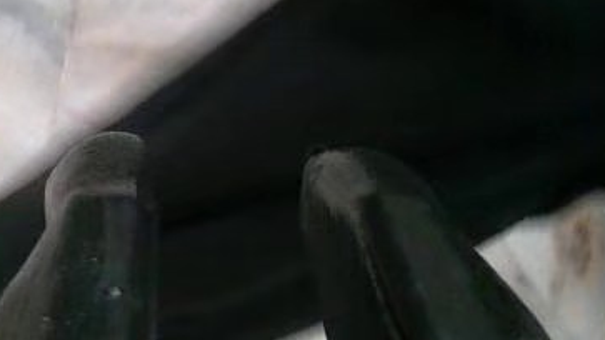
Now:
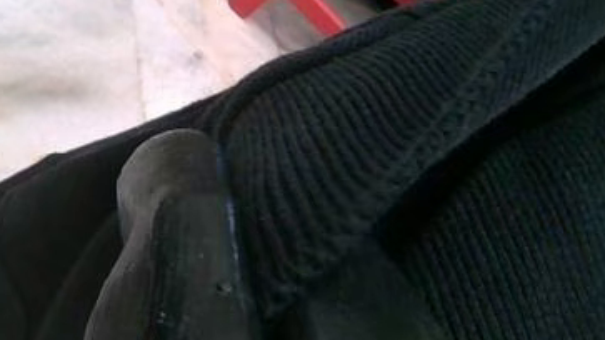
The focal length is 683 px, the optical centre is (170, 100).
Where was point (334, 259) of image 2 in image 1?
on the gripper
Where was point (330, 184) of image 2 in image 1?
on the gripper
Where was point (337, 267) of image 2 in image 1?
on the gripper
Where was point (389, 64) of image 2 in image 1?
on the gripper
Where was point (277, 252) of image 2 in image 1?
on the gripper
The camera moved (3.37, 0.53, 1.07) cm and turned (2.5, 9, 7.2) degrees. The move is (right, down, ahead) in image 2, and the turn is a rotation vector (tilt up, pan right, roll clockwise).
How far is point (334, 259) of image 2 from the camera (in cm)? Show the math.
In image 1: it moves with the camera, so can't triangulate
Depth by eye ≈ 6.4 cm
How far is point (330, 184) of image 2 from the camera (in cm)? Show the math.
In image 1: it moves with the camera, so can't triangulate
Depth by eye ≈ 6.9 cm
